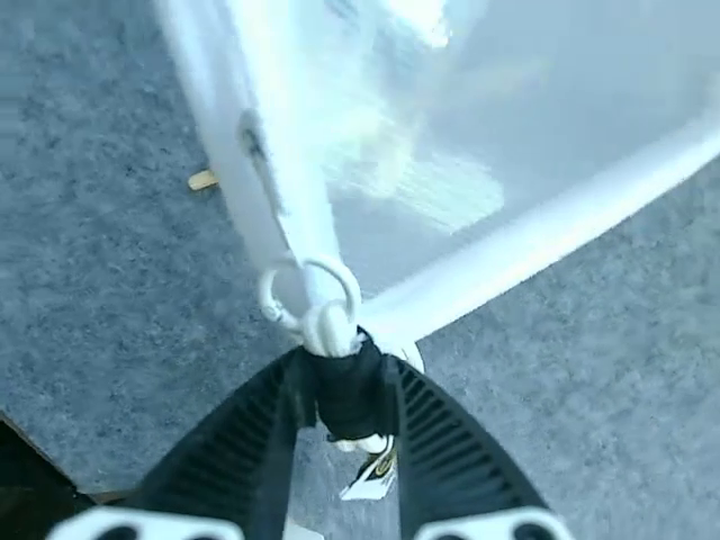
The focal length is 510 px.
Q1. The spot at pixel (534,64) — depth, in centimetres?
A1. 20.0 cm

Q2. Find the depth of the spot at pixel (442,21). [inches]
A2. 7.6 in

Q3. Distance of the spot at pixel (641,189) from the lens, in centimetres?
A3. 21.1 cm

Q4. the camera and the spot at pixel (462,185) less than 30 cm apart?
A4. yes

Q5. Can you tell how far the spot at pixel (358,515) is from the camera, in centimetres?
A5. 21.6 cm

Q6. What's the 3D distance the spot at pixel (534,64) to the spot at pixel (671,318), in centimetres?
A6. 12.3 cm

